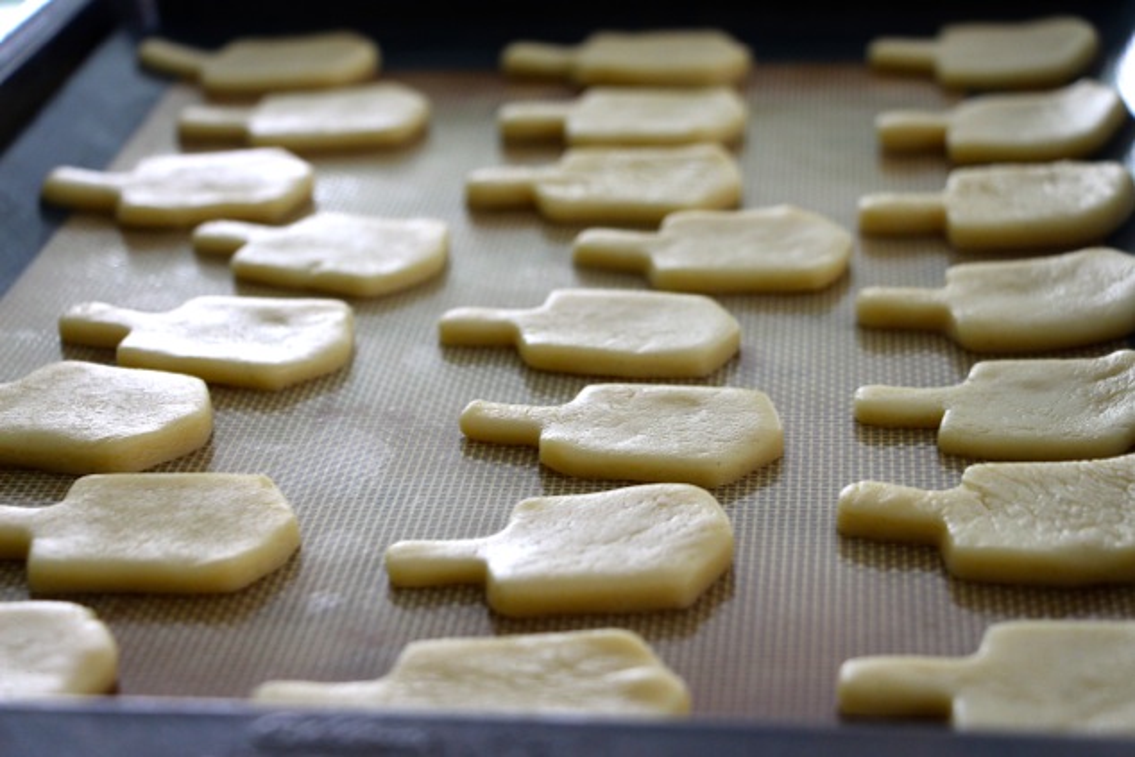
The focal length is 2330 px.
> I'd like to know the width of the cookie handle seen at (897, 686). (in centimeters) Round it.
1 cm
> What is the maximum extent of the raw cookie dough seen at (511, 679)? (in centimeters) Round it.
8 cm
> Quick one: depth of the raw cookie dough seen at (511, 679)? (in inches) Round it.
18 in
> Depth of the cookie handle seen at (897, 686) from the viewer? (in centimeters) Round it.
45 cm
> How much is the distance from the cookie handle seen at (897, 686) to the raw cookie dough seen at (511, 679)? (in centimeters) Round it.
7 cm
